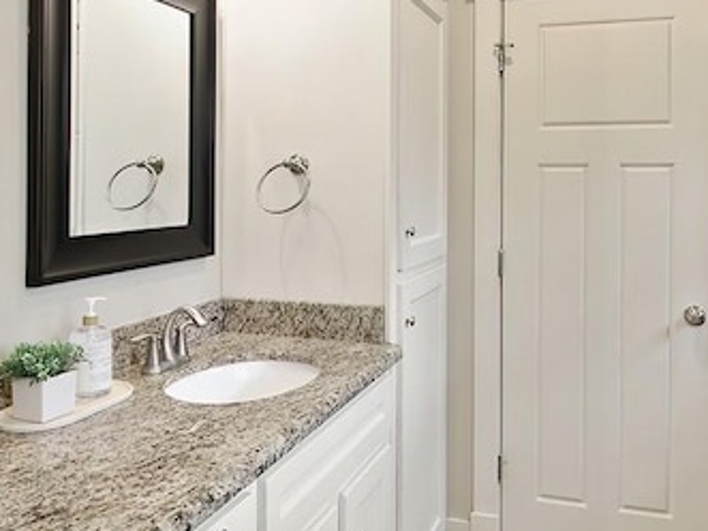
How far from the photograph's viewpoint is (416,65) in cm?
240

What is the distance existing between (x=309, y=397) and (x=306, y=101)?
98 centimetres

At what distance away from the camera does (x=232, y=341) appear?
7.39ft

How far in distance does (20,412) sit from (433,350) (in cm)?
141

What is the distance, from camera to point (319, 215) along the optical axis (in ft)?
7.47

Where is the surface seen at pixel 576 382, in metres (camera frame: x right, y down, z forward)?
(0.77, 0.40, 2.65)

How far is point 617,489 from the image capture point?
260 cm

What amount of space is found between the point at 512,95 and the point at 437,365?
3.14ft

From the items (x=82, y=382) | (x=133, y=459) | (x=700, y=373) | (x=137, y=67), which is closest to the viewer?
(x=133, y=459)

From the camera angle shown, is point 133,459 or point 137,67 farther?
point 137,67

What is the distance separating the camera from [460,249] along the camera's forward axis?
110 inches

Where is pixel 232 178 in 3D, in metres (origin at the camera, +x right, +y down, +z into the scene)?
(-0.35, -0.25, 2.37)

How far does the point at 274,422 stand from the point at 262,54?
4.14 ft

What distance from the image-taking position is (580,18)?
104 inches

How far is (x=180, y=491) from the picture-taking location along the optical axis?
1.11 metres

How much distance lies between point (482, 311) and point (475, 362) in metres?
0.18

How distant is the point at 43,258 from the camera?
1.65 m

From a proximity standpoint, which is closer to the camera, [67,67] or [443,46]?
[67,67]

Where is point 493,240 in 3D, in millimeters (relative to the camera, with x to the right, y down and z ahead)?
(489, -83, 2734)

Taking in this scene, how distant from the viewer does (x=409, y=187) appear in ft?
7.69

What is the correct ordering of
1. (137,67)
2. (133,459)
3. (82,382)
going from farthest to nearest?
(137,67)
(82,382)
(133,459)

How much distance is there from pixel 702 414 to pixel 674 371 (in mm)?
165

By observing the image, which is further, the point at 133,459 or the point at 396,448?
the point at 396,448
